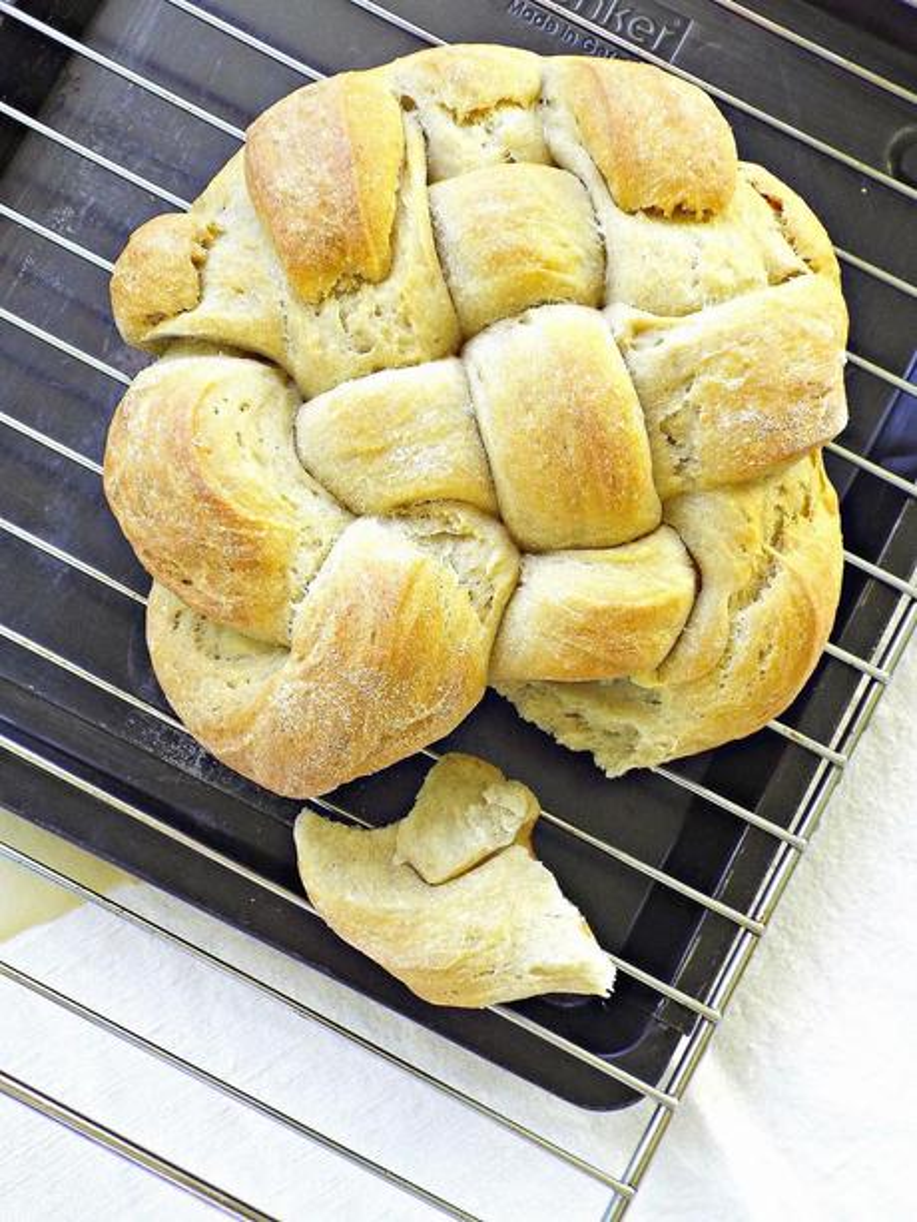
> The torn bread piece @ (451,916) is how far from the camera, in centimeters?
Roughly 72.2 centimeters.
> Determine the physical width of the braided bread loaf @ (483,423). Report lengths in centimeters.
I'd say 23.5 centimeters.
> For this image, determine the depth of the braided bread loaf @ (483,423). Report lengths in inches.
I'd say 26.2 inches.
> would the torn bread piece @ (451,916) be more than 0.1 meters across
No.
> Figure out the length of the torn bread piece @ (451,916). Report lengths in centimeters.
About 11.5 centimeters, I think.
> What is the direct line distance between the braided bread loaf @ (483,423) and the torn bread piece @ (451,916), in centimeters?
~16.9 centimeters
